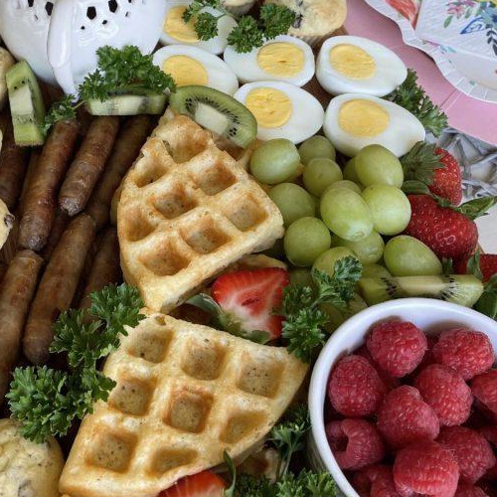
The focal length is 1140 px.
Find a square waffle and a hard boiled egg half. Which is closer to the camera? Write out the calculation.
Square waffle: pixel (177, 408), depth ≈ 46.1 cm
Hard boiled egg half: pixel (371, 125), depth ≈ 53.9 cm
Depths: 46.1 < 53.9
Closer to the camera: square waffle
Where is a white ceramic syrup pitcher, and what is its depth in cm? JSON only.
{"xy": [77, 16], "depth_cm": 51.4}
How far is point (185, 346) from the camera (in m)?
0.47
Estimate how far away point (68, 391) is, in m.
0.46
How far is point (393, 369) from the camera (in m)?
0.43
